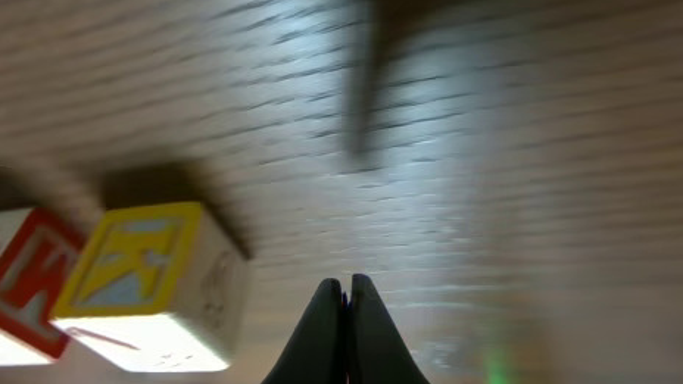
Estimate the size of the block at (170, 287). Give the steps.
Real span ≈ 4.2 cm
Edge pixels: (65, 287), (246, 287)
Span in the image = 246 − 65 = 181 px
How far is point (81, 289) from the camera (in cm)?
10.4
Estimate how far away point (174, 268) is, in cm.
10.2
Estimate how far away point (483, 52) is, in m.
0.079
